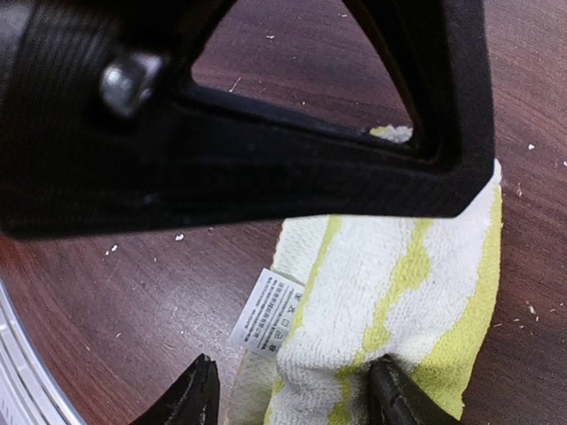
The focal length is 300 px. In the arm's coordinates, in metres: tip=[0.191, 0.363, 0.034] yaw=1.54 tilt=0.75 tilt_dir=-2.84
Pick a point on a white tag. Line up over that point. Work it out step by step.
White tag: pixel (260, 331)
Going straight down, the gripper lands at: (292, 371)
Offset right in the picture ≈ -0.014 m
Offset up in the picture ≈ 0.014 m
Picture right, in the arm's axes = (cos(yaw), sin(yaw)) = (cos(1.54), sin(1.54)) = (0.031, 1.000)
Picture up, in the arm's axes = (-sin(yaw), cos(yaw)) = (-1.000, 0.031)
Move = offset right · picture right + offset up · picture up = -0.014 · (0.031, 1.000) + 0.014 · (-1.000, 0.031) = (-0.014, -0.014) m
Target = tip + move = (0.191, 0.363) + (-0.014, -0.014) = (0.177, 0.349) m
Distance to move = √((-0.014)² + (-0.014)²) = 0.01980 m
Lined up before moving (within 0.02 m)? 0.01980 < 0.02, so yes
